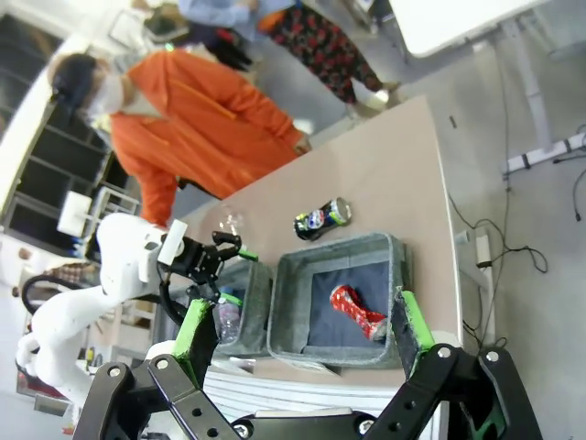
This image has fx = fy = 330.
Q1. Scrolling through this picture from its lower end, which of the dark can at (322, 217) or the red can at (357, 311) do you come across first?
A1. the red can

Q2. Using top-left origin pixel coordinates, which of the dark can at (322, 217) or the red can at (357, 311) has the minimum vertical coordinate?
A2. the dark can

